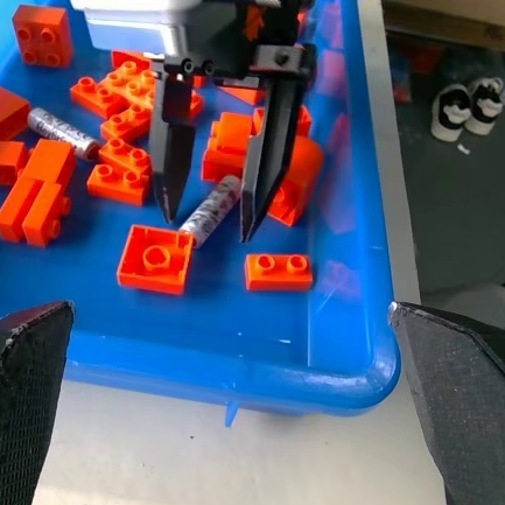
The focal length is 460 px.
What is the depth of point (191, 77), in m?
0.211
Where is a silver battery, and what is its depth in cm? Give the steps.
Location: (47, 125)
Endpoints: (29, 114), (97, 154)
Span in the image = √((97 − 29)² + (154 − 114)²) = 79 px
Real span ≈ 4.5 cm
Distance from the camera = focal length × real span ÷ span in the image = 460 × 4.5 ÷ 79 = 26.2 cm
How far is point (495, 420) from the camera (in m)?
0.066
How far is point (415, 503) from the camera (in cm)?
17.4
